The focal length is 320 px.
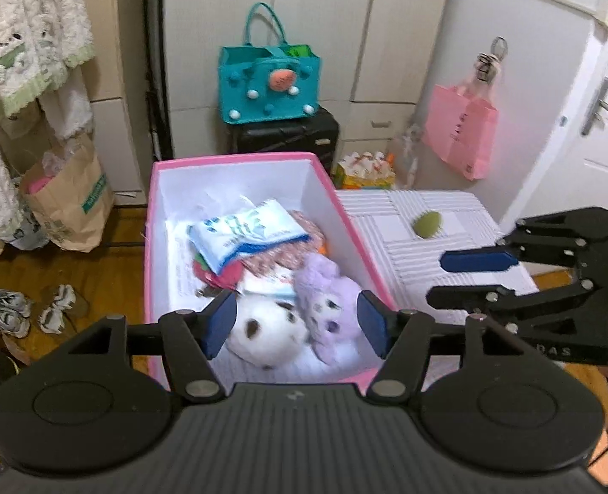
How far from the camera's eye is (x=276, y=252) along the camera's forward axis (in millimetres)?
366

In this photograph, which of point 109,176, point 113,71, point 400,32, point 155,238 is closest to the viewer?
point 155,238

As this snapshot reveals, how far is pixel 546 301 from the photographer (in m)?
0.136

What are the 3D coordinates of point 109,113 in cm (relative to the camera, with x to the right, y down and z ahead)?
(-73.6, -49.4, 95.6)

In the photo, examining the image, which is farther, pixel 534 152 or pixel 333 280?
pixel 534 152

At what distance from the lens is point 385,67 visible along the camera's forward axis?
3.550 ft

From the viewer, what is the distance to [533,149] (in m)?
0.755

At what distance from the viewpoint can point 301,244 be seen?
0.375m

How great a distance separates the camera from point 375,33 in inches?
37.56

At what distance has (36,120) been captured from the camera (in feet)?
2.651

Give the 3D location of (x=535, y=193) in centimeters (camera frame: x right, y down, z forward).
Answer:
(79.6, -16.3, 86.3)

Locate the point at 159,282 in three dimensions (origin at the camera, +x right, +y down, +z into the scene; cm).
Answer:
(-14.4, 3.8, 29.4)

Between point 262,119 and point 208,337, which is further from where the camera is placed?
point 262,119

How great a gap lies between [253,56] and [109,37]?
52.3 centimetres

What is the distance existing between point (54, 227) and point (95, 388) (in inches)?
42.84

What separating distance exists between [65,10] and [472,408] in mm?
1089

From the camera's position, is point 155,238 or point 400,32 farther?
point 400,32

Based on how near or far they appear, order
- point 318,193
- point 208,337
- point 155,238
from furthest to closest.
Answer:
point 318,193 > point 155,238 > point 208,337

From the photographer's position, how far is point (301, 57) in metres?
0.784

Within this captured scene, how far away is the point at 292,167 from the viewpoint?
412mm

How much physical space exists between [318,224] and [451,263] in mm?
219

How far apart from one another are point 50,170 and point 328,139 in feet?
3.126

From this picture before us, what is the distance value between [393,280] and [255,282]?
0.192 m
